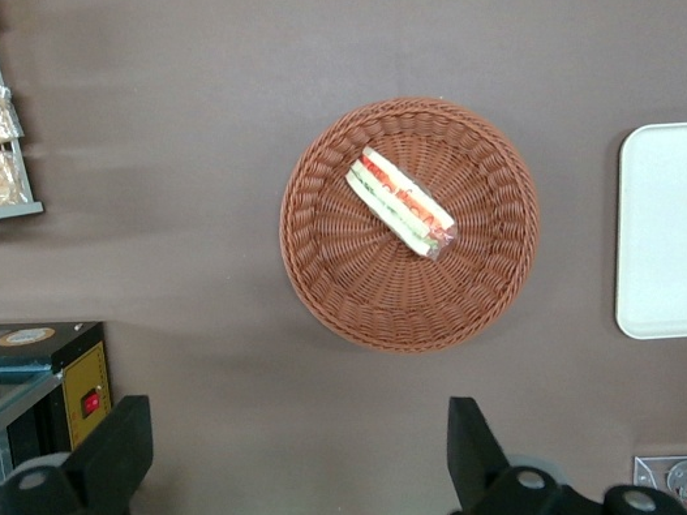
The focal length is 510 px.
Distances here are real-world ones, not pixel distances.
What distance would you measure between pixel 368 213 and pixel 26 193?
0.412 metres

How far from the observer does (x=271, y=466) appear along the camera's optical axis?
693 mm

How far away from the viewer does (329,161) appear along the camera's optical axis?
22.89 inches

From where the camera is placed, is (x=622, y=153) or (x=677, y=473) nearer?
(x=622, y=153)

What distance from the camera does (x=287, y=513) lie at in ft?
2.317

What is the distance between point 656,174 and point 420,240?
327 mm

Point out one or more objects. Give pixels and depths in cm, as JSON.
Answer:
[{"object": "basket", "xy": [364, 301], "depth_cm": 63.2}]

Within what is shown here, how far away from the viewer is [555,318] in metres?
0.646

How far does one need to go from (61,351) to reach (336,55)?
0.461 metres

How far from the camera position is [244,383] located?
671mm

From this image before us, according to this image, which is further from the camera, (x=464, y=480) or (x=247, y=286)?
(x=247, y=286)

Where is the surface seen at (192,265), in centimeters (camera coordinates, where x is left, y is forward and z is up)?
(19.2, 64.1, -1.0)

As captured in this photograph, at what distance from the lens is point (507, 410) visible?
671mm

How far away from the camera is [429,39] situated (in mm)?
583

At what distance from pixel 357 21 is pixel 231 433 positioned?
1.801 ft

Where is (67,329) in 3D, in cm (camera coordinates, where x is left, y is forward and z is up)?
(34.3, 62.5, -8.9)

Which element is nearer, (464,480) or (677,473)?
(464,480)

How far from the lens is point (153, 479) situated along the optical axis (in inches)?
27.54
